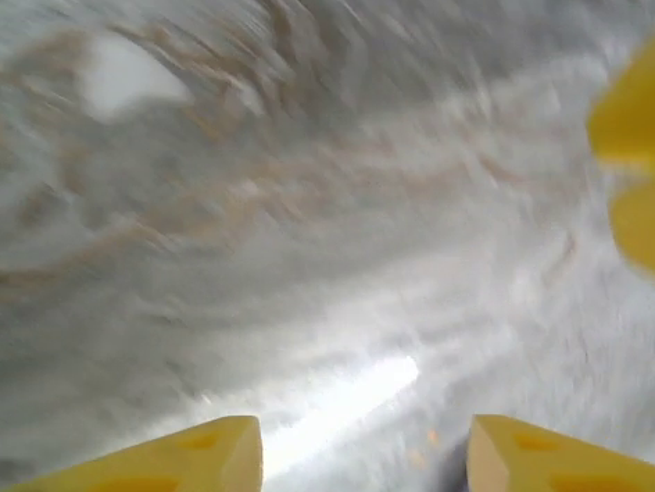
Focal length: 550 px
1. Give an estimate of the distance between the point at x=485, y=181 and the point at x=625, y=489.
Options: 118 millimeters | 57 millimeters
118 millimeters
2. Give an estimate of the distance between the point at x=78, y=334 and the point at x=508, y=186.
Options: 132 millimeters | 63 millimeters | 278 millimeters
132 millimeters
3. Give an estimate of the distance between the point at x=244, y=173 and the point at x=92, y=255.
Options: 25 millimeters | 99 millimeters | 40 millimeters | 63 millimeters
40 millimeters
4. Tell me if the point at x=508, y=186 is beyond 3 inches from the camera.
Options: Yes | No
Yes
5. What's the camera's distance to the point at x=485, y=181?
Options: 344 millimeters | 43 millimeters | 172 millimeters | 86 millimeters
172 millimeters
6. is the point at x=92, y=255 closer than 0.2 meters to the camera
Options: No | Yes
Yes
